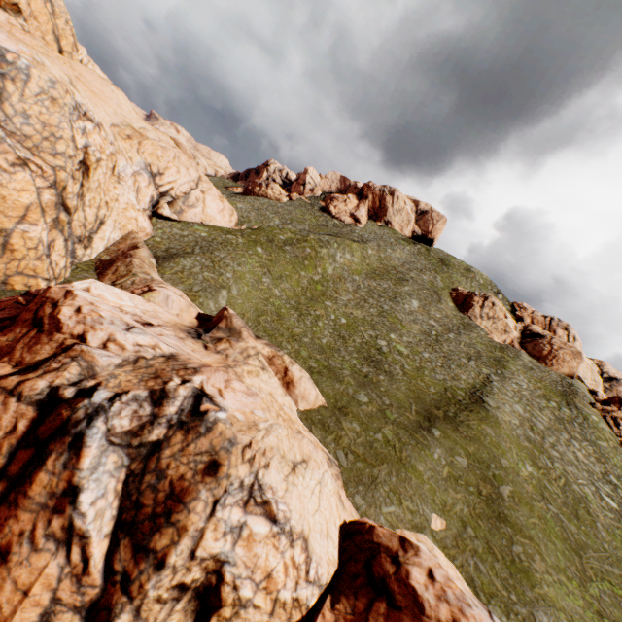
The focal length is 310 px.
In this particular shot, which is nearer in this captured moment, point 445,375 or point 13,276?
point 13,276

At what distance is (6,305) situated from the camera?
58.9 ft

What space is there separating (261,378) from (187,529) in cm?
1263

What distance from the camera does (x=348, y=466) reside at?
19453 millimetres

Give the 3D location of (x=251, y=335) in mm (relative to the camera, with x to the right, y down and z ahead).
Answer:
(-4844, 2008, 25203)

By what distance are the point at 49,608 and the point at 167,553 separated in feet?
9.71

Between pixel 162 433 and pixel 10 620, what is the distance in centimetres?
522

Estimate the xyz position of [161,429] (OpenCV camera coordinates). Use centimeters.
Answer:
(-531, 420, 1106)

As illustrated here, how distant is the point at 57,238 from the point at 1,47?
11.2 metres

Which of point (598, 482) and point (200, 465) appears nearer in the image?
point (200, 465)

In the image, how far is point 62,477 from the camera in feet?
29.7

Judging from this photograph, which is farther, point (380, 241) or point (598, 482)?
point (380, 241)

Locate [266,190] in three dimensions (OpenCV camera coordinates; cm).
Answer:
(-1103, -3018, 7756)

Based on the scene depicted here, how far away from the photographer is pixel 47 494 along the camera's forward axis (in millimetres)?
8883

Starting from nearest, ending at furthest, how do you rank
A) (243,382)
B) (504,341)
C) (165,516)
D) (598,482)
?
(165,516)
(243,382)
(598,482)
(504,341)

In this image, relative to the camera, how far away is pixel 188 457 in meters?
10.4

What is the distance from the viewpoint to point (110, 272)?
2606cm

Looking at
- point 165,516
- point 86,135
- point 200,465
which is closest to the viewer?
point 165,516

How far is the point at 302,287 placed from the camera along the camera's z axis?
42.2 metres

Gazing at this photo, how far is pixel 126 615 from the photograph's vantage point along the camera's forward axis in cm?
818

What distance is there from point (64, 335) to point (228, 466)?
9.12m

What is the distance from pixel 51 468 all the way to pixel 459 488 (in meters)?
23.0

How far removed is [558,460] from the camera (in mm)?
29844
